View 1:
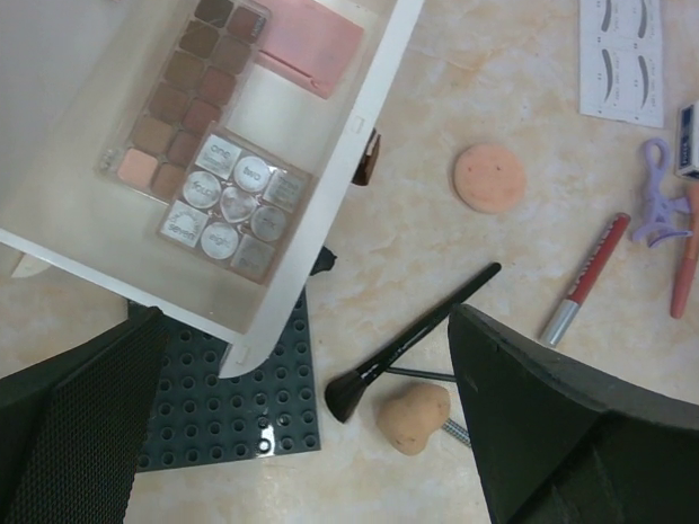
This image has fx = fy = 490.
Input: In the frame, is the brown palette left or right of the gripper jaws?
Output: left
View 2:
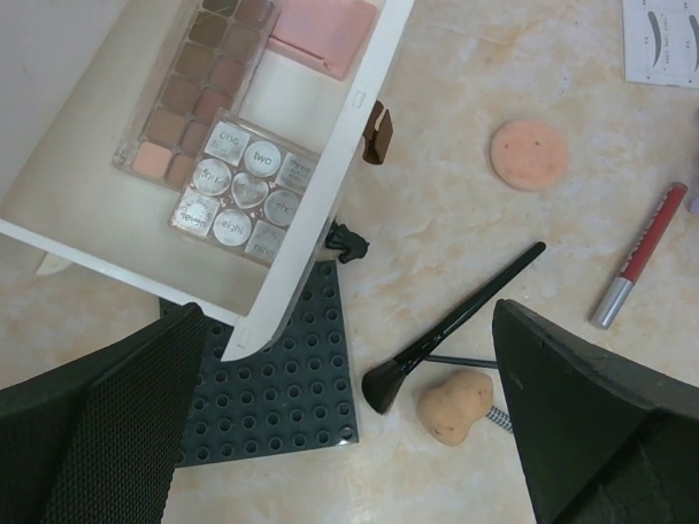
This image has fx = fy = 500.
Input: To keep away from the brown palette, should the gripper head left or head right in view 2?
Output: right
